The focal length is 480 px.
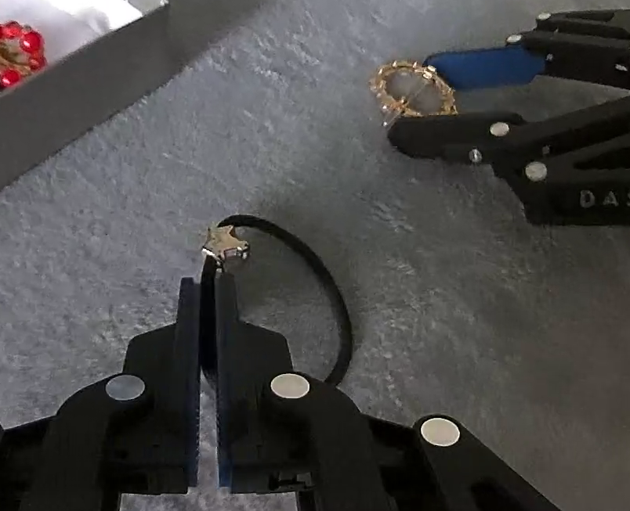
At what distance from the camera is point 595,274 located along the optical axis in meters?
0.167

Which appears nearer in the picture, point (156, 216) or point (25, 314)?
point (25, 314)

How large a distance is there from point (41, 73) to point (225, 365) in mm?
99

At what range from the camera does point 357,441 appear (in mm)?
70

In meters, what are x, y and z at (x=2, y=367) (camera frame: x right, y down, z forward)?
(-0.081, 0.034, 0.108)

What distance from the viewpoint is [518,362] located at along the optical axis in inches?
5.61

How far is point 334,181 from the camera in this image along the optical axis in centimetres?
16.5

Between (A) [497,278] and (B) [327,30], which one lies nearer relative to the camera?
(A) [497,278]

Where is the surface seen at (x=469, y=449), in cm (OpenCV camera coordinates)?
(2.6, 3.1, 7.0)

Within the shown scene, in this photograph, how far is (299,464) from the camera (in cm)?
7.0

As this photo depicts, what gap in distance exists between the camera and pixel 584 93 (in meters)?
0.232

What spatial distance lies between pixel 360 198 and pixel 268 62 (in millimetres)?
76

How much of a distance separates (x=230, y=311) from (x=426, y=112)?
13.3 centimetres

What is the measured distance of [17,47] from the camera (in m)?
0.143

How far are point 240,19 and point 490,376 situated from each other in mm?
184

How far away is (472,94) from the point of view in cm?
20.9

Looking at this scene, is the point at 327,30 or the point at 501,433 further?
the point at 327,30

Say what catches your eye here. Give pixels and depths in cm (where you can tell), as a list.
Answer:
- small star charm (227, 243): 13.9 cm
- shallow grey box (22, 144): 12.8 cm
- black cord bracelet (334, 290)
- brooch (406, 67): 20.7 cm
